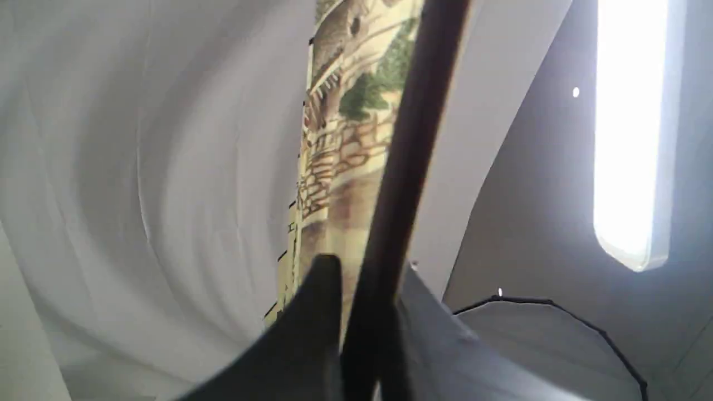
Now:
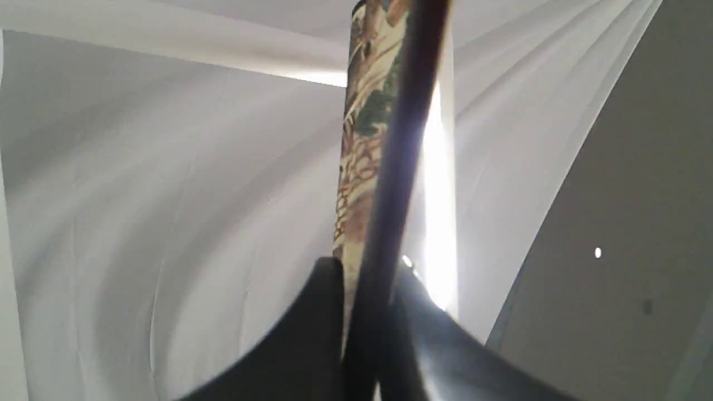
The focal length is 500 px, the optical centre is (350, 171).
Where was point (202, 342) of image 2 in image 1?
[196, 202]
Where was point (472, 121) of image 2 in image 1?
out of view
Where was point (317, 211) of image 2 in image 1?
[304, 52]
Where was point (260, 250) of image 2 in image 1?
[246, 100]
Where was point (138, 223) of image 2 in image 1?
[103, 78]
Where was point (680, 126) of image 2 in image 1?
out of view
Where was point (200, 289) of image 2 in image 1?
[185, 148]
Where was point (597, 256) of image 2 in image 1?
[578, 93]
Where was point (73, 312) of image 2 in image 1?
[49, 183]
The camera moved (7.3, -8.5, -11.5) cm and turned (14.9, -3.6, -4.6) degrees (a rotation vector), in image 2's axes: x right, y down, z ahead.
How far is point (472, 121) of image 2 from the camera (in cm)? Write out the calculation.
Match in image 1: out of view, so can't triangulate
Estimated depth ≈ 127.0 cm
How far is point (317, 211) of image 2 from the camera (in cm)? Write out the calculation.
Match in image 1: (304, 52)
Lens distortion: small
With the camera's turn undone = (304, 52) rotated by (-14.9, 3.6, 4.6) degrees = (341, 182)
Disparity in y = 182 − 211 = -29 px
Pixels from centre = 182 − 171 = 11 px
Depth = (focal length × move down − pixels from centre × move ahead) ÷ disparity = (500 × (-8.5) − 11 × (-11.5)) ÷ (-29) = (-4250 − (-126.5)) ÷ (-29) = -4123.5 ÷ (-29) = 142.2 cm
